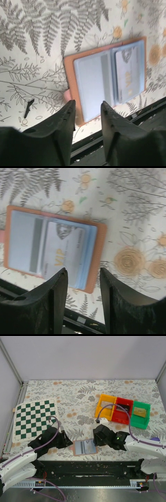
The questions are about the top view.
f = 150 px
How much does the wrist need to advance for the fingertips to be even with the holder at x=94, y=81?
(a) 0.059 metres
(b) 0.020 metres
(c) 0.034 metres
a
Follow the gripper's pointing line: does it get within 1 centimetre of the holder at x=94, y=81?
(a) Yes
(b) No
b
